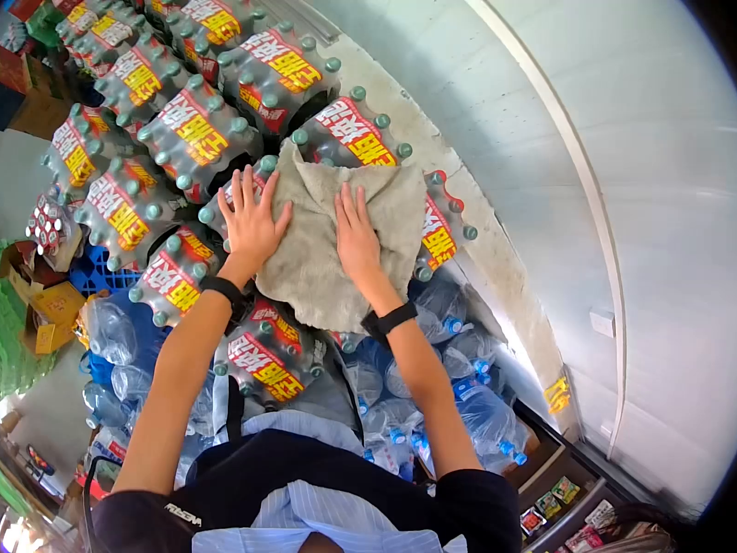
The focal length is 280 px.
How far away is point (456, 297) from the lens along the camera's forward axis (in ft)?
3.538

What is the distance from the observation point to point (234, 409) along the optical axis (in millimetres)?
423

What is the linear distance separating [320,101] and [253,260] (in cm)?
36.2

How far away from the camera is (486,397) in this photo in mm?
1165

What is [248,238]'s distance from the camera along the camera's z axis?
40.8 centimetres

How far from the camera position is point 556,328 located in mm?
944

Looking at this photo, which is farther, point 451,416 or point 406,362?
point 406,362

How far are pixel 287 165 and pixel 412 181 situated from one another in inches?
8.64

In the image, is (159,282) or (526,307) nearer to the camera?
(159,282)

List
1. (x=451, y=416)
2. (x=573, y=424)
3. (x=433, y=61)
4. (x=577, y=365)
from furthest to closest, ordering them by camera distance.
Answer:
(x=573, y=424) → (x=577, y=365) → (x=433, y=61) → (x=451, y=416)

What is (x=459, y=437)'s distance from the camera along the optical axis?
0.289 m

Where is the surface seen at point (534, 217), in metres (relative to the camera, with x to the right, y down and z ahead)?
(0.423, -0.146, 0.617)

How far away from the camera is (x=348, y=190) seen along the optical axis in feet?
1.488

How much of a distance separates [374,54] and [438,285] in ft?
2.722

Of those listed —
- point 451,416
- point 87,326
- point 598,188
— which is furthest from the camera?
point 87,326

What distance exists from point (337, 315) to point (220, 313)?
0.220 m

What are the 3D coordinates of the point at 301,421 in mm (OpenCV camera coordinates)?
(-102, 231, 399)

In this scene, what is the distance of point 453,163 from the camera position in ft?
2.331

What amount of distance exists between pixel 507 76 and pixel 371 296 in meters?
0.465

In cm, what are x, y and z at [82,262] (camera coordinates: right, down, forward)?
(-141.9, -6.4, 87.0)

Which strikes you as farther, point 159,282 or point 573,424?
point 573,424

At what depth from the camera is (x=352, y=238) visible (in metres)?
0.451

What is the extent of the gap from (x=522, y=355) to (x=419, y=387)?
2.926 ft
